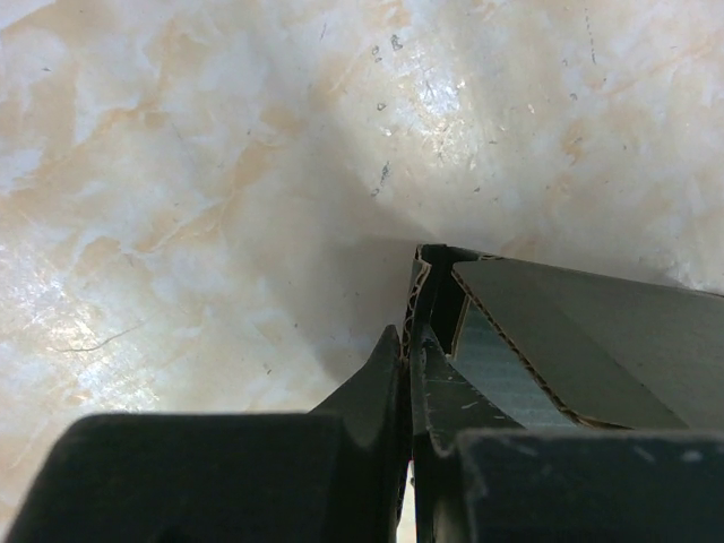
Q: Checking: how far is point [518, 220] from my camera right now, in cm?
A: 17.3 centimetres.
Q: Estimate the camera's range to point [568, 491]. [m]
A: 0.030 metres.
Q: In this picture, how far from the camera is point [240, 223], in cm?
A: 15.2 centimetres.
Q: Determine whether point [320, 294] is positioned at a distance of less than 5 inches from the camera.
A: No.
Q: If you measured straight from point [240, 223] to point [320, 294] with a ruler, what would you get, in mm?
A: 34 millimetres.
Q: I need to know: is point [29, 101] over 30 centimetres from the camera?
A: No.
